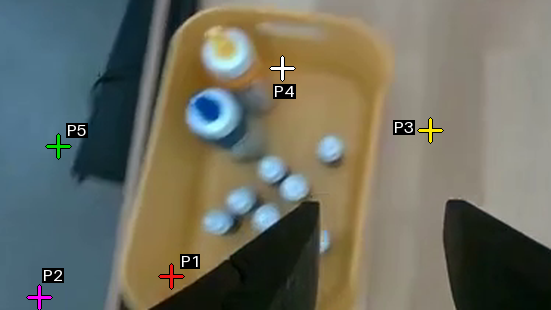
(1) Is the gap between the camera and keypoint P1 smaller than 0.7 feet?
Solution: No
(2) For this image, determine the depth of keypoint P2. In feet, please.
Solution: 4 feet
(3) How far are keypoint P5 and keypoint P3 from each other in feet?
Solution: 4 feet
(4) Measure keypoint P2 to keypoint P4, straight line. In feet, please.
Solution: 4 feet
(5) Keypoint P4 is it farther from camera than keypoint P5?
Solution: No
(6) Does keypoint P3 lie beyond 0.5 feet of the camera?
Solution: Yes
